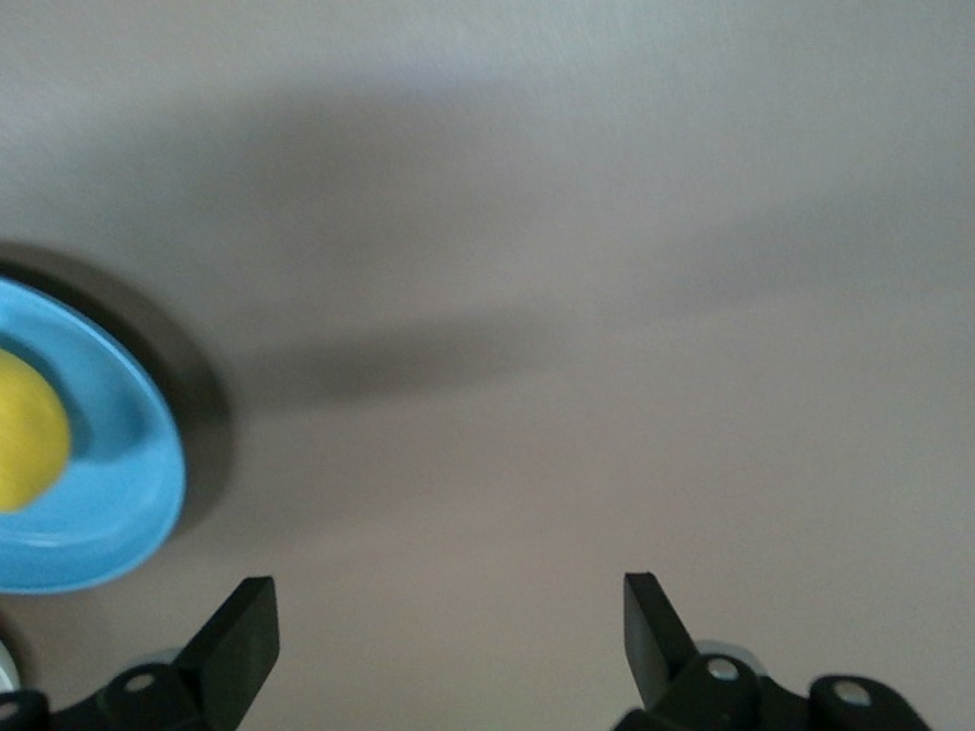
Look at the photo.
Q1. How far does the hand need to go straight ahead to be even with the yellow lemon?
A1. That'd be 0.117 m.

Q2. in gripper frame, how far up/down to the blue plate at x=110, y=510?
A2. It's 0.044 m down.

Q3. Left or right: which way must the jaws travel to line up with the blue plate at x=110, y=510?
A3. Left, judging by the image.

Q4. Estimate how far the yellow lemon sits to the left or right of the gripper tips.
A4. Looks like 0.203 m to the left.

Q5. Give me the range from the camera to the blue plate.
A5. The camera is 0.340 m from the blue plate.

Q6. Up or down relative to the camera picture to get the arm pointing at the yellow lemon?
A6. Nudge it up.

